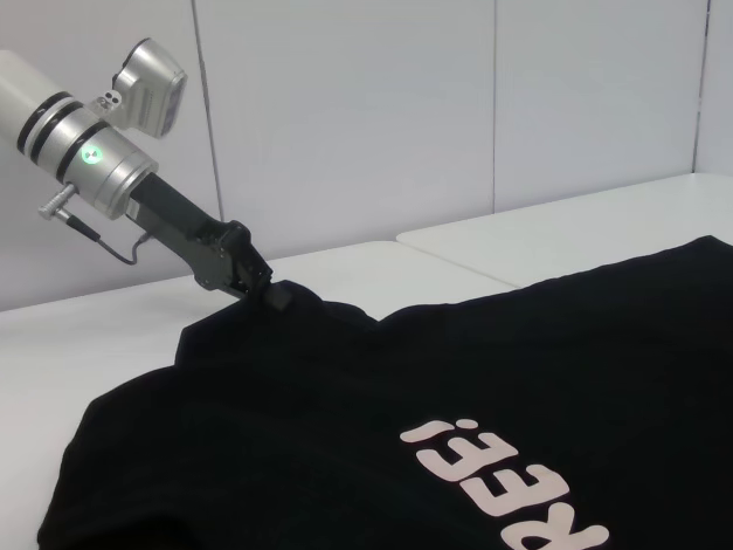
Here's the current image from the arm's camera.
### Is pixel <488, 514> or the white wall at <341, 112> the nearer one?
pixel <488, 514>

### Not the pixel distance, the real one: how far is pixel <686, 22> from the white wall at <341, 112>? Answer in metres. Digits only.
0.595

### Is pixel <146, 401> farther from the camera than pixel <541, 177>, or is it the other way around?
pixel <541, 177>

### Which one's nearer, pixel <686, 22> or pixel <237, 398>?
pixel <237, 398>

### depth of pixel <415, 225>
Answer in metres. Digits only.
0.956

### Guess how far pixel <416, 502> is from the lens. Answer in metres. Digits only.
0.369

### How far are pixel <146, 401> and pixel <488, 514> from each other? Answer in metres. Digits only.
0.248

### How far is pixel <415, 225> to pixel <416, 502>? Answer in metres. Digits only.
0.617

